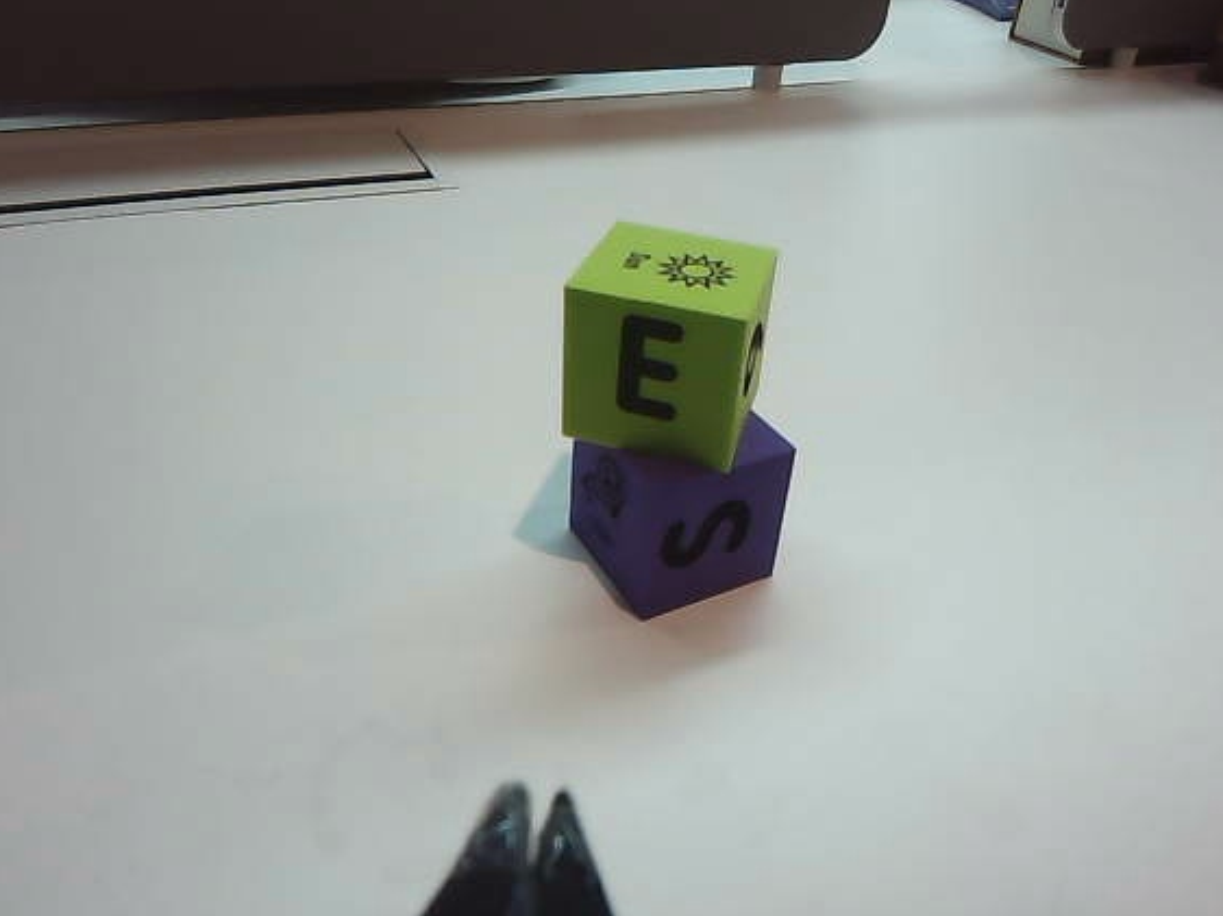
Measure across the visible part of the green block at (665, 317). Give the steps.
Actual size ≈ 6.6 cm
Edges: (642, 449), (680, 234)
Size in pixels = √((680 − 642)² + (449 − 234)²) = 218 px
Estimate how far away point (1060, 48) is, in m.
0.99
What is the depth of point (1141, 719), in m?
0.29
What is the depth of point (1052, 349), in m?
0.47
